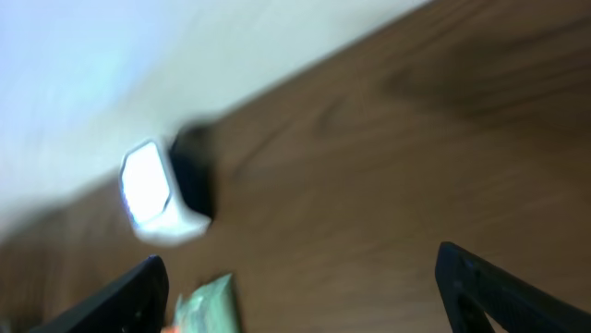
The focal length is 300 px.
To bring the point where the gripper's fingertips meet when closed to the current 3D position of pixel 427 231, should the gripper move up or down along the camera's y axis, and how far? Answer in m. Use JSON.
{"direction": "down", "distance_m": 0.025}

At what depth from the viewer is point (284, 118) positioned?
385 mm

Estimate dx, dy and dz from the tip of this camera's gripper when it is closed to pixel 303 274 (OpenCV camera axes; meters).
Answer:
(0.011, 0.081, 0.224)

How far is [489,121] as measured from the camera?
264 millimetres

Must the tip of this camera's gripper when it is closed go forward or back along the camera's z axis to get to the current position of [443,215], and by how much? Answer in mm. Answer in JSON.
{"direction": "forward", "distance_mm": 169}

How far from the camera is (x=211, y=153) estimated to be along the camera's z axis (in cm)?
44.2

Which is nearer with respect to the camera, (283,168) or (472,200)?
(472,200)

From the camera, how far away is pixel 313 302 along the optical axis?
0.998 ft

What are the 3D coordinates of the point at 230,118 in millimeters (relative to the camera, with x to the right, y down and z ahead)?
(-91, -68, 438)

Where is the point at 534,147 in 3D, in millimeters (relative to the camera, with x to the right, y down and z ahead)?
(198, -14, 243)

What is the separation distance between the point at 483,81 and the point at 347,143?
13.9 centimetres

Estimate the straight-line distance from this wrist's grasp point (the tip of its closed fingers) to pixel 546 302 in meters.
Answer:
0.062

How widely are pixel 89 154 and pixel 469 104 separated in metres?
0.535

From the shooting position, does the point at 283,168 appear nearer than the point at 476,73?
No

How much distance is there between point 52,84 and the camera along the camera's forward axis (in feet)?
1.088

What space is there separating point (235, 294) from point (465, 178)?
0.918 ft

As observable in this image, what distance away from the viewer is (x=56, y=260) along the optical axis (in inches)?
23.53

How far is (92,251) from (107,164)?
0.164 meters

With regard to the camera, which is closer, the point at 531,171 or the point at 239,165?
the point at 531,171

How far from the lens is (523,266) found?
22.7 cm

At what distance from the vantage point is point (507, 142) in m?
0.253

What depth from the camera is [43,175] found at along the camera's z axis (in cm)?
51.6

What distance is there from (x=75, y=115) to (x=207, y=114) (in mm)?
166

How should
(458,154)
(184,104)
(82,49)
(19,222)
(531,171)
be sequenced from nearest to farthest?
1. (531,171)
2. (458,154)
3. (82,49)
4. (184,104)
5. (19,222)

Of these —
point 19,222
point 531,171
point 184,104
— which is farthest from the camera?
point 19,222

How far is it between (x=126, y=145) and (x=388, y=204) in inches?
15.97

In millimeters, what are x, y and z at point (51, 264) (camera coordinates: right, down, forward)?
(-492, 201, 605)
